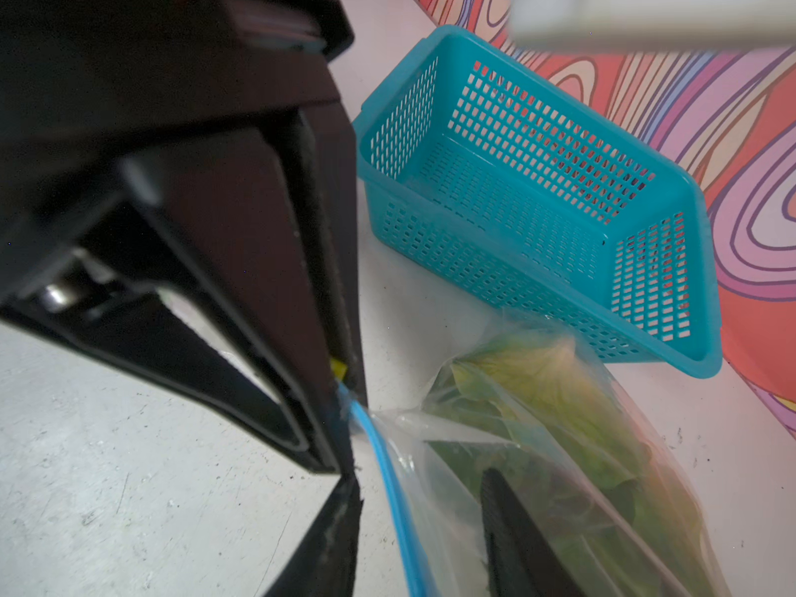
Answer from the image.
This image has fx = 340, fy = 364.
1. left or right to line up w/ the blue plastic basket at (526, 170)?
right
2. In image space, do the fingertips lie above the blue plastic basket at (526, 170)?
No.
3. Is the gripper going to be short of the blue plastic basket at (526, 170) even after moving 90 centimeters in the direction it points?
No.
